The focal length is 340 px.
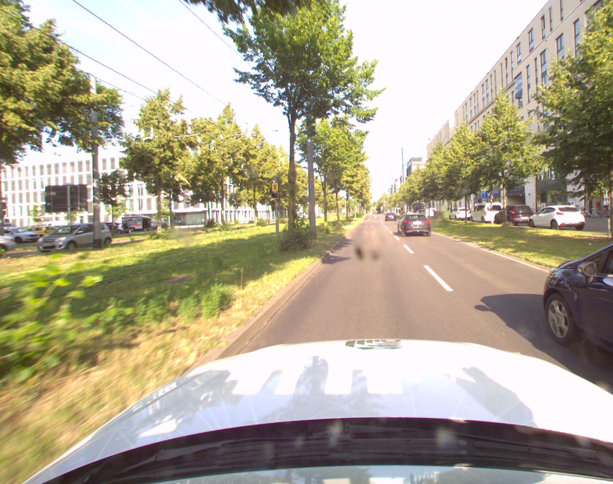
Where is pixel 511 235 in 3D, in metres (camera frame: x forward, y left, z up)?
(16.07, -10.57, 0.27)

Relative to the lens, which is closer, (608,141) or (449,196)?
(608,141)

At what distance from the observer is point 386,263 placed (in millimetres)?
10248

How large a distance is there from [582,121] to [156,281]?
44.7ft

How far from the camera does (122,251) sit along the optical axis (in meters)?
18.8

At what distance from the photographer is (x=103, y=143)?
672 inches

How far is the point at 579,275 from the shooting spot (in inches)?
130

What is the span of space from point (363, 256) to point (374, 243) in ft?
16.6

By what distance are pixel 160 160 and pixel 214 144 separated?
8.93 meters

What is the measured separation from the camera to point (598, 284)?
9.42ft

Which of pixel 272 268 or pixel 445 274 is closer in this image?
pixel 445 274

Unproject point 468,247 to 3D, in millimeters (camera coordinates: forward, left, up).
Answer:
(13269, -6716, -285)

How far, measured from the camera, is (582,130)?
9879mm

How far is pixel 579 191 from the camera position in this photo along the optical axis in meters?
11.7

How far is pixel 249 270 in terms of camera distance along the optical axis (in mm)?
9380

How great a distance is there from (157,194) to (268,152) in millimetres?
20686

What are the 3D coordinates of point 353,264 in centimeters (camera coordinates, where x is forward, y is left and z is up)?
(1034, -146, -66)

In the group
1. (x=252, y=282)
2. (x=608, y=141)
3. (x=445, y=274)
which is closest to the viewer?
(x=252, y=282)

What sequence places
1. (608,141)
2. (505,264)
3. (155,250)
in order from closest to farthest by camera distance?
(505,264), (608,141), (155,250)

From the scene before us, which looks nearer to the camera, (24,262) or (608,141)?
(608,141)

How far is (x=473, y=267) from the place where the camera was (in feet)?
28.6

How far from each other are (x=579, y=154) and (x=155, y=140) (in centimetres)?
2236

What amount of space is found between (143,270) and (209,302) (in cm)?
670
